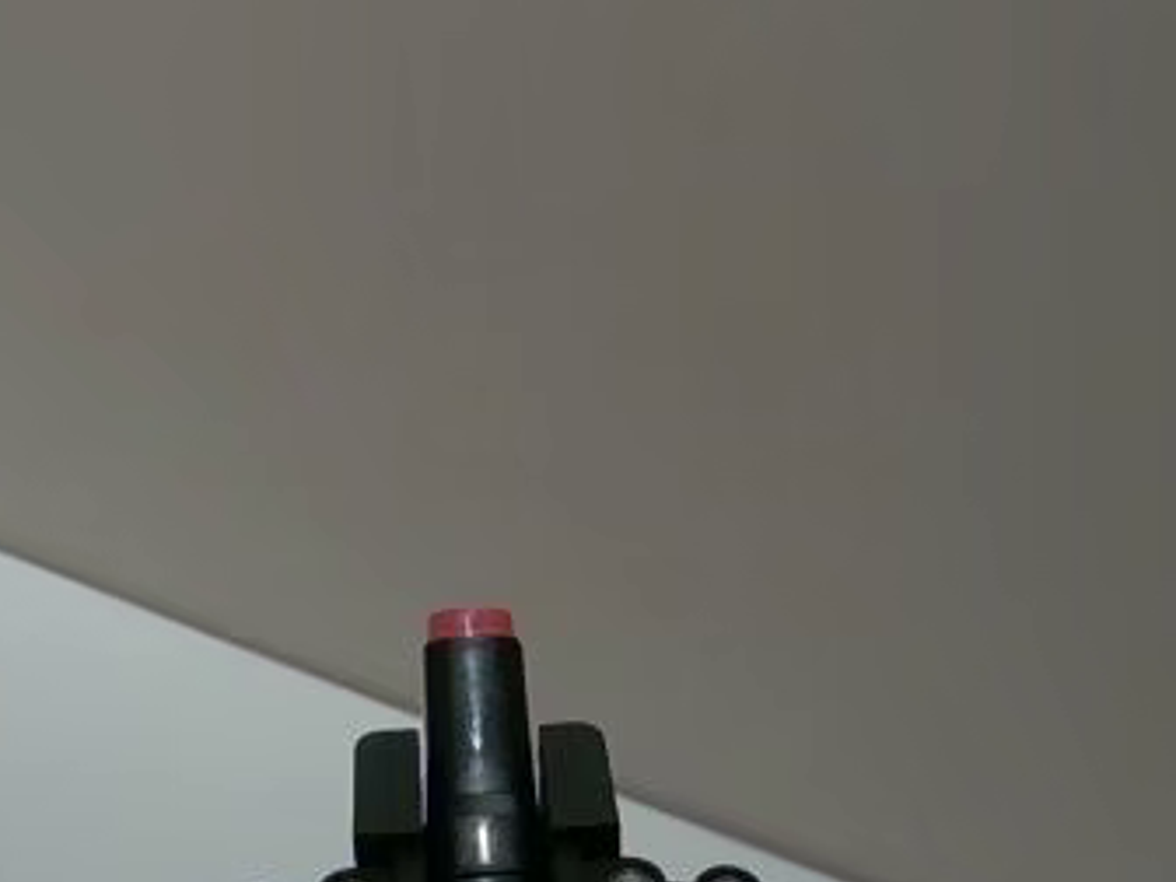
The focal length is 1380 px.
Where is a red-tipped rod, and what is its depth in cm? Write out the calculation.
Position in the image: (481, 813)
Endpoints: (430, 831), (538, 826)
Apparent size = √((538 − 430)² + (831 − 826)²) = 108 px
Physical size ≈ 1.2 cm
Distance from the camera = focal length × physical size / apparent size = 1380 × 1.2 / 108 = 15.3 cm
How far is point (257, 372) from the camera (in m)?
0.414
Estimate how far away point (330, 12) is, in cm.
36.1
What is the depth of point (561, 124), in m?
0.340
